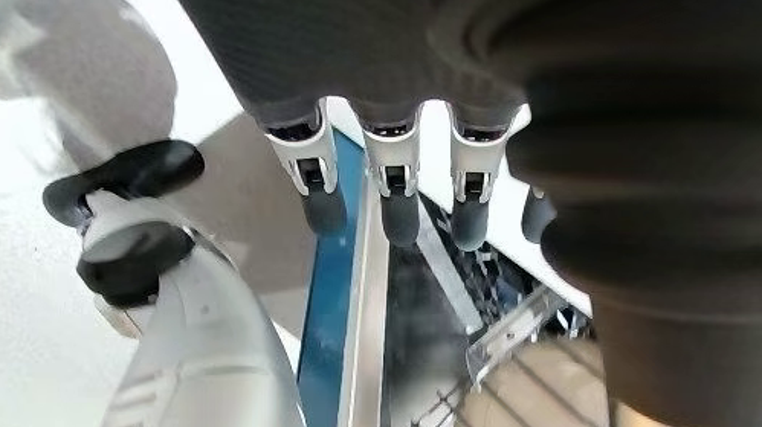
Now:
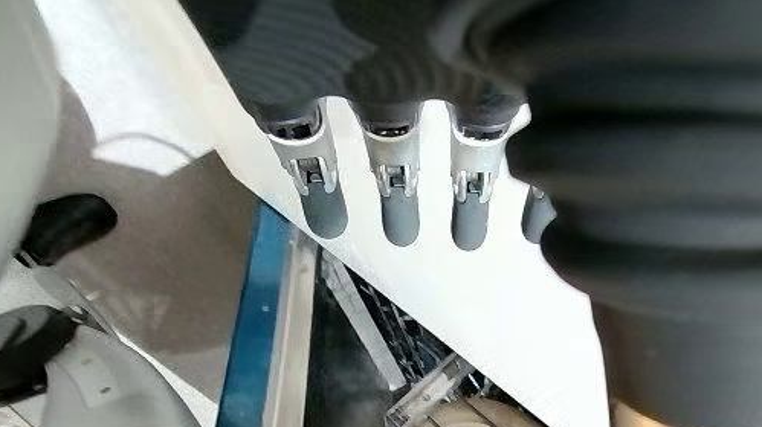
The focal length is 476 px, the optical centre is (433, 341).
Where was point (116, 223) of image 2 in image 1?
[203, 165]
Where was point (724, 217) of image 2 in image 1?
on the gripper
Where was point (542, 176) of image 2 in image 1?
on the gripper
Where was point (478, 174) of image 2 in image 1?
on the gripper
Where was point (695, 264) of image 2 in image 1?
on the gripper
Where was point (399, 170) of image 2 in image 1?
on the gripper
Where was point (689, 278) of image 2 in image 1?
on the gripper
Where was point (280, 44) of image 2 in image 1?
on the gripper
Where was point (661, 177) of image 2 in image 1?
on the gripper
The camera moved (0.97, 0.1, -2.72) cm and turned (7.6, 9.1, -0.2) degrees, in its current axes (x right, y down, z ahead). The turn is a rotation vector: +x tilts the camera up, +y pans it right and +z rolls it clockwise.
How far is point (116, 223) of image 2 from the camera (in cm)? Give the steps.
Same point in image 1: (203, 165)
Lens distortion: small
Corrected for the turn = (203, 165) rotated by (-7.6, -9.1, 0.2) degrees = (114, 220)
Parallax in y = 220 - 223 = -3 px, too small to triangulate
Estimated depth ~ 70.9 cm
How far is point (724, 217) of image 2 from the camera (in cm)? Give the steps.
Same point in image 1: it moves with the camera, so can't triangulate
Estimated depth ~ 5.2 cm
